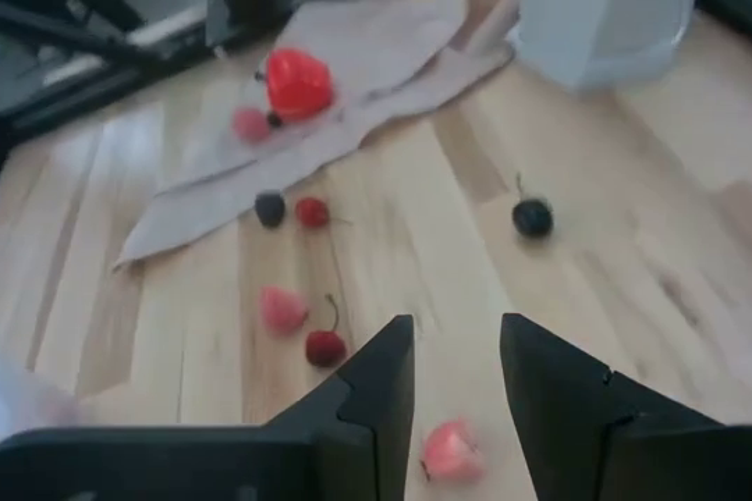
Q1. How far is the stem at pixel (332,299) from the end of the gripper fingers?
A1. The distance from the fingertips to the stem at pixel (332,299) is 8 inches.

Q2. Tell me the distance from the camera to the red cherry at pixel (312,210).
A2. The image puts the red cherry at pixel (312,210) at a depth of 13 inches.

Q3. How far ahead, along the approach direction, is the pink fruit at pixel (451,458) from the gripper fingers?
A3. The approach-axis offset between the TCP and the pink fruit at pixel (451,458) is 3 inches.

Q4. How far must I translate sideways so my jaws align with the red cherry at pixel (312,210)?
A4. Measured sideways from the fingers, the position of the red cherry at pixel (312,210) is 3 inches to the left.

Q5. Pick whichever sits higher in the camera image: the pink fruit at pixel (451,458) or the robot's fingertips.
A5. In the camera image, the robot's fingertips appear higher than the pink fruit at pixel (451,458).

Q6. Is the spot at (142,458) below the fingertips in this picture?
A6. Yes.

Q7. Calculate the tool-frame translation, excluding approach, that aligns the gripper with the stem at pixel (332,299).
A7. Aligning the claw with the stem at pixel (332,299) in the end effector's frame takes 3 inches to the left and 3 inches down.

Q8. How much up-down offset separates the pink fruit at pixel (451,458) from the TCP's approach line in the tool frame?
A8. The TCP, moving up or down in the tool frame to center on the pink fruit at pixel (451,458), needs to go 5 inches down.

